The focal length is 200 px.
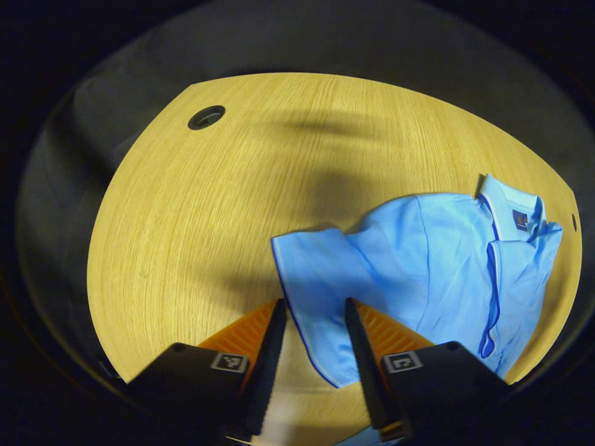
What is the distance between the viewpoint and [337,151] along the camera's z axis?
7.10 inches

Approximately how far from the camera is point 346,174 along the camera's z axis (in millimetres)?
172

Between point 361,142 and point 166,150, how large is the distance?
0.800ft

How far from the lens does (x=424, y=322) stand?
12.6 centimetres

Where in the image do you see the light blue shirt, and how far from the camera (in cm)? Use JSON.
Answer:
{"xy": [414, 260], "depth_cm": 14.2}

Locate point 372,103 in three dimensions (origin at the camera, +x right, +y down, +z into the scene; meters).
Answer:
(0.092, -0.177, 0.198)

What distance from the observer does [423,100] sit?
0.19 meters

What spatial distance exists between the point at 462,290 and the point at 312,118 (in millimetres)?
260

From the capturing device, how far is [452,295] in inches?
5.10

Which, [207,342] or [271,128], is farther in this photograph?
[271,128]

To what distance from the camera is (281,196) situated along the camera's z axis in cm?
17.2

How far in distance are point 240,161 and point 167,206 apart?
9.6cm

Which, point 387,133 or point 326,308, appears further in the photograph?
point 387,133

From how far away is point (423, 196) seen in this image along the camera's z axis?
15.2 centimetres

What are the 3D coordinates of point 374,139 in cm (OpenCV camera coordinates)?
(7.9, -10.2, 18.1)

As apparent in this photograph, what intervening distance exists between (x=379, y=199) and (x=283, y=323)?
140 millimetres

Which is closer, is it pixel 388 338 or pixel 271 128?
pixel 388 338

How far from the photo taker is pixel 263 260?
0.16 m
